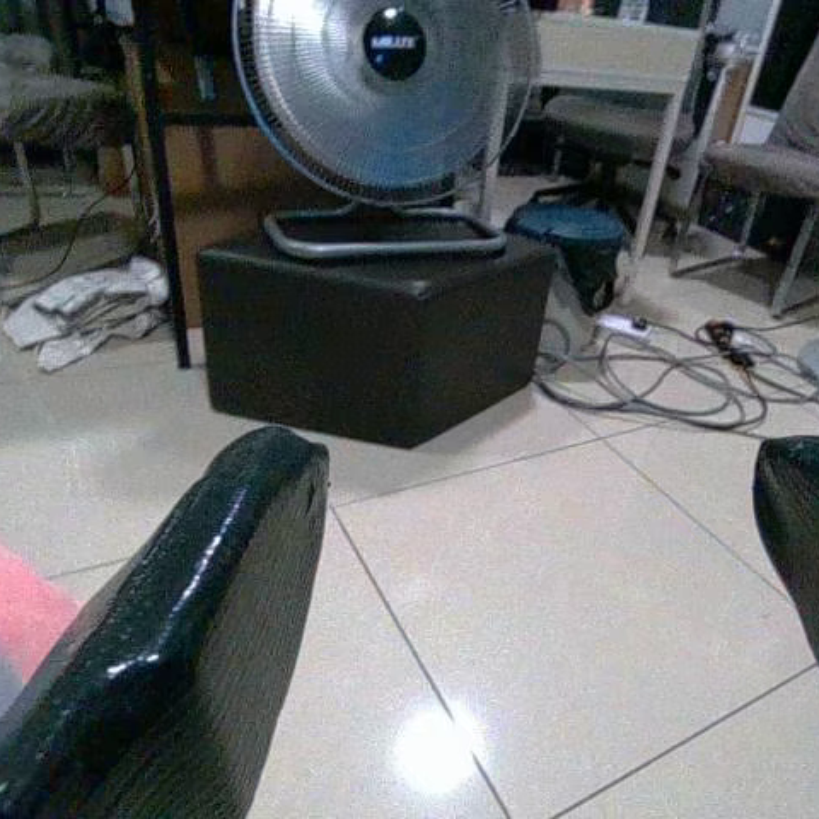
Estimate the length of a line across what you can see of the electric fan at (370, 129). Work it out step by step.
Physical span: about 38.7 cm
Edges: (263, 129), (514, 129)
Apparent span = 514 - 263 = 251 px
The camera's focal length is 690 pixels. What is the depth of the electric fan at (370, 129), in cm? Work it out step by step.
Depth = focal length * physical span / apparent span = 690 * 38.7 / 251 = 106.4 cm
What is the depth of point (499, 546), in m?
0.964
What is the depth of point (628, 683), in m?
0.810
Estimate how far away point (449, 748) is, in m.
0.726
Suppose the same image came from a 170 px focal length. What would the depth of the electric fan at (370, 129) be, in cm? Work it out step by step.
Depth = focal length * physical span / apparent span = 170 * 38.7 / 251 = 26.2 cm
